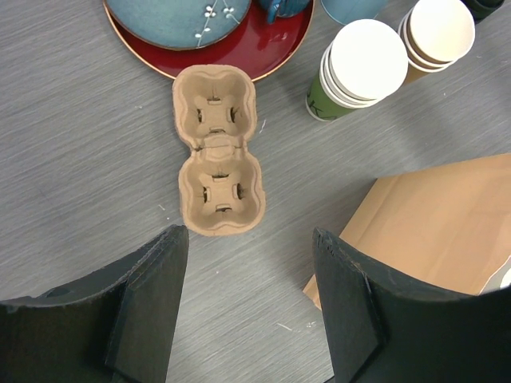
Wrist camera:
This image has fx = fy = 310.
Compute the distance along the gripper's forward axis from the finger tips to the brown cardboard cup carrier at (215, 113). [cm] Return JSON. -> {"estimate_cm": 28.1}
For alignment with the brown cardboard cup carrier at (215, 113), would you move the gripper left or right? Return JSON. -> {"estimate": "left"}
